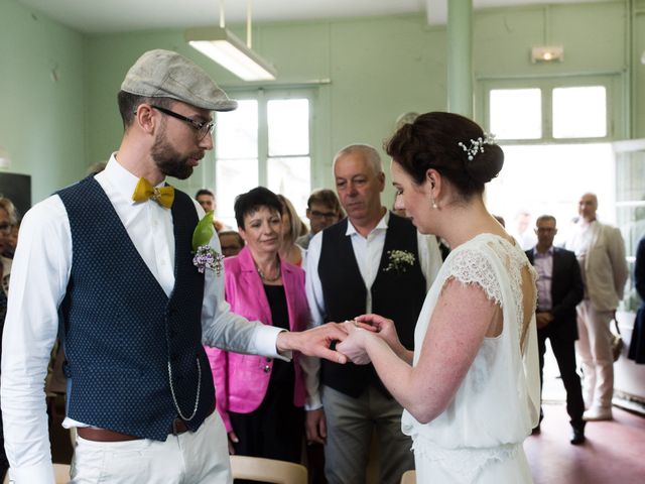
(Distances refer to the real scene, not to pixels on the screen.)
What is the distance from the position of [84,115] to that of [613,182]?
6.40 meters

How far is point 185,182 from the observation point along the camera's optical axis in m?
8.59

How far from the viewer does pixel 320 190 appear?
16.3ft

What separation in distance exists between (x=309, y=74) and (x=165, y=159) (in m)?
6.72

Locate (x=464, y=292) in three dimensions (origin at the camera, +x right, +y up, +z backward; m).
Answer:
(0.32, -0.11, -1.49)

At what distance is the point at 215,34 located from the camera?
5227 millimetres

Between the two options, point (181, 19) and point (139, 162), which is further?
point (181, 19)

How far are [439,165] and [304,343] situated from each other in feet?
2.26

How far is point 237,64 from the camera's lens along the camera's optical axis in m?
6.14

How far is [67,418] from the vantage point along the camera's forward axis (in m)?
1.61

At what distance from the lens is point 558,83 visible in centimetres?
774

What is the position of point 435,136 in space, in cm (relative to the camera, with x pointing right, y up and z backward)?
(28, 26, -164)

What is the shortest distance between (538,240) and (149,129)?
4623mm

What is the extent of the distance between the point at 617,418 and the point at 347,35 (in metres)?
5.16

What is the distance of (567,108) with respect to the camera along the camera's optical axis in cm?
779

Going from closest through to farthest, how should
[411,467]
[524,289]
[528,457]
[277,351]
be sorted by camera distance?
[524,289], [277,351], [411,467], [528,457]

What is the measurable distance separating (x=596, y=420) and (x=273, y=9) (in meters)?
5.52

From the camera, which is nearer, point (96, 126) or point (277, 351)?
point (277, 351)

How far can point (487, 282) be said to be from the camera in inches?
58.9

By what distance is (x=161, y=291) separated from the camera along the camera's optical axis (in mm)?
1651

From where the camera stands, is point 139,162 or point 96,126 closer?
point 139,162

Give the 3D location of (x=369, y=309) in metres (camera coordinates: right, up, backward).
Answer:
(0.21, -0.29, -2.94)

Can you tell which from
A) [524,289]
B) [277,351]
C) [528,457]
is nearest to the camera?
[524,289]
